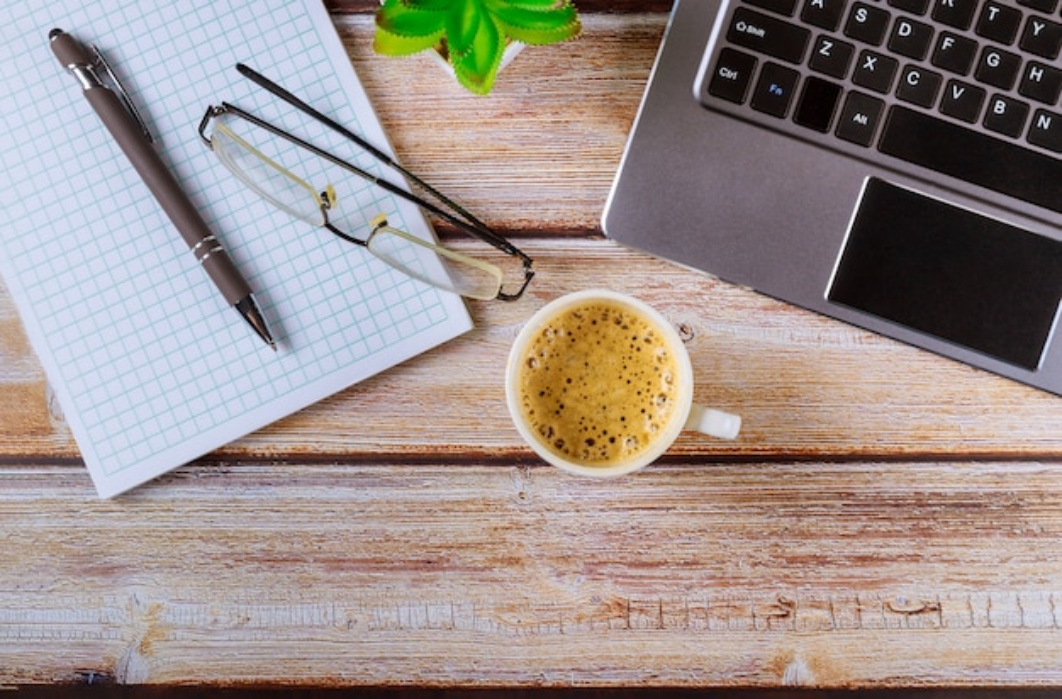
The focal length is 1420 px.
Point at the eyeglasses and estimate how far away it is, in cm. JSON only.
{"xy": [324, 201], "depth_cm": 54.0}
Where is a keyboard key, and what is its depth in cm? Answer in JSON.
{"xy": [767, 36], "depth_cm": 51.0}
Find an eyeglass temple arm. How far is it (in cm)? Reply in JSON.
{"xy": [362, 141], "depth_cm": 54.5}
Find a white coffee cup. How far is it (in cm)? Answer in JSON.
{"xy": [601, 401], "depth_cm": 53.7}
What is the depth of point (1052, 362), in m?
0.525
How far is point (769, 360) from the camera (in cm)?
55.6
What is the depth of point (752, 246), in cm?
53.0
